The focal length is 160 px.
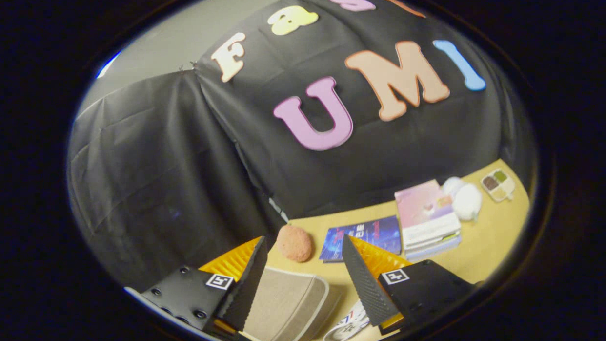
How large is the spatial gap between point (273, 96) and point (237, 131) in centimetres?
32.0

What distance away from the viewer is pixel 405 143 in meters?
0.51

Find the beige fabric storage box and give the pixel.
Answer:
(287, 302)

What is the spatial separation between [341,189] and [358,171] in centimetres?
13.7

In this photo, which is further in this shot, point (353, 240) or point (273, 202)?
point (273, 202)

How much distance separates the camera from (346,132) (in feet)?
1.95

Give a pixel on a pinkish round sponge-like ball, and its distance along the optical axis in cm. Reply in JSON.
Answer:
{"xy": [294, 244], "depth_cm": 48.4}

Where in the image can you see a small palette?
(497, 185)

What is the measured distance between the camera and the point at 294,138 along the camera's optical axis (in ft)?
2.34

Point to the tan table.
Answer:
[491,248]

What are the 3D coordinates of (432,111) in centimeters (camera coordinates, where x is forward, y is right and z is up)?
(40.1, 46.7, 25.4)

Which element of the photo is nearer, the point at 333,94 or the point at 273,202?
the point at 333,94

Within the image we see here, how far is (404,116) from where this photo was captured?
1.529ft

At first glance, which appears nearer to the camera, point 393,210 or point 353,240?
point 353,240

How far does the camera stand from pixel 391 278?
2.26 inches

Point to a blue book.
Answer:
(362, 236)

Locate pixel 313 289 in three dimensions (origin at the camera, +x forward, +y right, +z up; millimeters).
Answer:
(220, 18, -258)

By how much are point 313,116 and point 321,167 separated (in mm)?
260

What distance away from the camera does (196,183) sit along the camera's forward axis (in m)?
0.65

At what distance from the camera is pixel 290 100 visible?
633mm

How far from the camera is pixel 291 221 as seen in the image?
2.573ft

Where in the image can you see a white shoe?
(347,327)

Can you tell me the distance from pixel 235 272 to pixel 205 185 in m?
0.76
